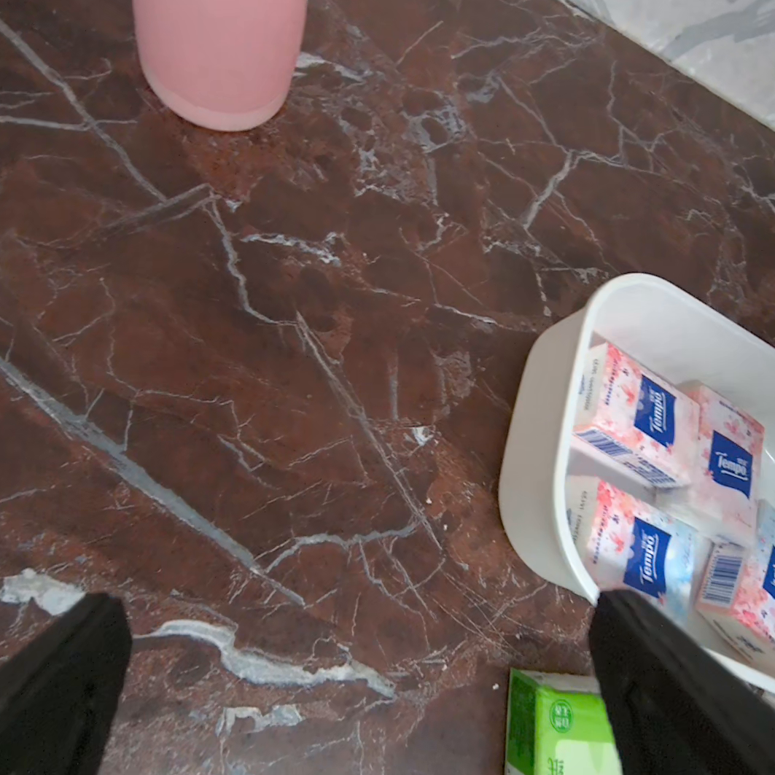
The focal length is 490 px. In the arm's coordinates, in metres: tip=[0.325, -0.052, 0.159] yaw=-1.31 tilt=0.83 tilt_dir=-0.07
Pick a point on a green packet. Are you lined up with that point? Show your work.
Green packet: at (558, 719)
Going straight down, the gripper lands at: (253, 549)
Gap right in the picture ≈ 0.140 m
Gap up in the picture ≈ -0.072 m
Picture right, in the arm's axes = (cos(yaw), sin(yaw)) = (cos(-1.31), sin(-1.31)) = (0.258, -0.966)
Picture up, in the arm's axes = (-sin(yaw), cos(yaw)) = (0.966, 0.258)
Move = gap right × picture right + gap up × picture up = 0.140 × (0.258, -0.966) + (-0.072) × (0.966, 0.258) = (-0.033, -0.154) m
Goal = tip + move = (0.325, -0.052) + (-0.033, -0.154) = (0.292, -0.206) m
Length of the move = √((-0.033)² + (-0.154)²) = 0.157 m
Lined up (within 0.02 m)? 0.157 ≥ 0.02, so no
